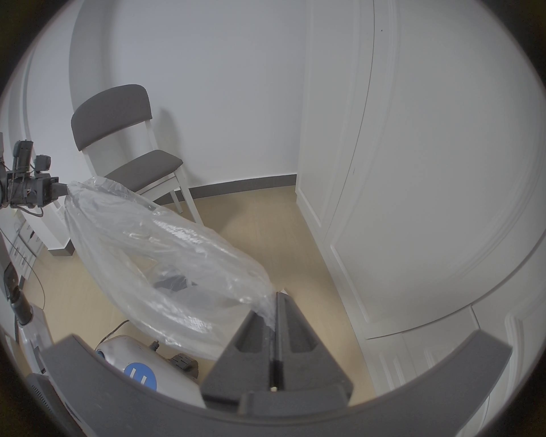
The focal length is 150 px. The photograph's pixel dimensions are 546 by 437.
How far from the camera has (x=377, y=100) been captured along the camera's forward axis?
21.1cm

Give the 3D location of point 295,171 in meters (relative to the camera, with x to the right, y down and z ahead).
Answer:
(0.156, -0.338, 1.017)

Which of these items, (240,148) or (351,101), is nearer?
(351,101)

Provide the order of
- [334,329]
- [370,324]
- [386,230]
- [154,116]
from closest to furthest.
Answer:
[386,230] < [370,324] < [334,329] < [154,116]

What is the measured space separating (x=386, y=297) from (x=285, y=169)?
916 millimetres

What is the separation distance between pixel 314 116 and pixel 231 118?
471mm

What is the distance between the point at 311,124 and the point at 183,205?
930 millimetres

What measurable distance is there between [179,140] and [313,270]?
0.994 m

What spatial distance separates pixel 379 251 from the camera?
0.300 metres

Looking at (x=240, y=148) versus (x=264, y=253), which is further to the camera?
(x=240, y=148)

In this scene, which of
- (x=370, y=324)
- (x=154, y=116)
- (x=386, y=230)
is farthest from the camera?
(x=154, y=116)

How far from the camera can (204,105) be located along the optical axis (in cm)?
61.0

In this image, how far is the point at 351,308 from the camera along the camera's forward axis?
42.9cm

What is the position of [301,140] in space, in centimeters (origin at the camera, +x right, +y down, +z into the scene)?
(13.7, -37.6, 65.5)

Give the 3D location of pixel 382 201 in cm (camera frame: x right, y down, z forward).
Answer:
(24.0, -3.8, 27.8)

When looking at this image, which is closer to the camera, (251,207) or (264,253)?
(264,253)

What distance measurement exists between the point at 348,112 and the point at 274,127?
1.859ft

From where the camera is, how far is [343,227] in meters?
0.441

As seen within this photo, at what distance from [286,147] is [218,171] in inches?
18.21

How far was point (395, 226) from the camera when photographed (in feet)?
0.820

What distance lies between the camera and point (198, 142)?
2.426 feet

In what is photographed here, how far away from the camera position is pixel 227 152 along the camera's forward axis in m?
0.825

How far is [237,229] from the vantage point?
0.786m
